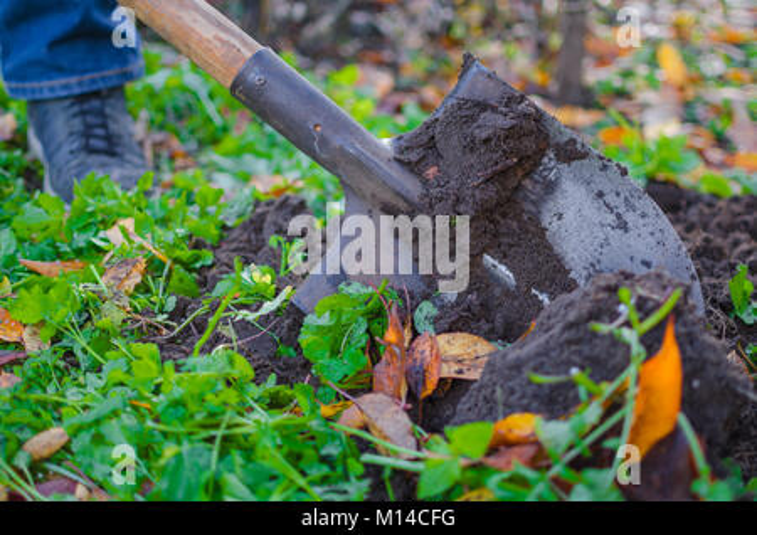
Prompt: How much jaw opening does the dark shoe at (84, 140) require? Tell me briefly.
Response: Probably around 10 cm.

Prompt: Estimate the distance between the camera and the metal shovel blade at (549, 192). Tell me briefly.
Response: Looks like 64 cm.

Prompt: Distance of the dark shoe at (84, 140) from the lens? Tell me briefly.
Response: About 87 cm.

